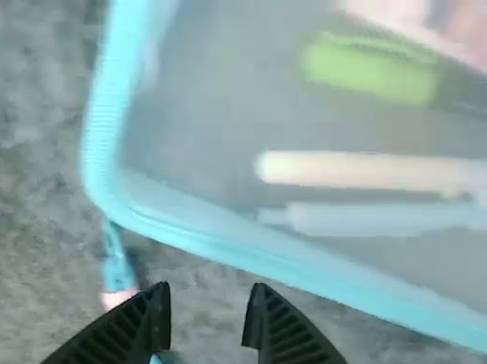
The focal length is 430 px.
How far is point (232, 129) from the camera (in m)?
0.150
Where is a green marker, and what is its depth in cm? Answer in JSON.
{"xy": [369, 67], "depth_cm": 14.2}
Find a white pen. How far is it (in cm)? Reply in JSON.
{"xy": [364, 169], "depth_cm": 15.6}
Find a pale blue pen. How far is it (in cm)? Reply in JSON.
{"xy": [364, 218], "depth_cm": 16.4}
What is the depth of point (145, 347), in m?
0.111
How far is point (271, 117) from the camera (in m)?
0.149
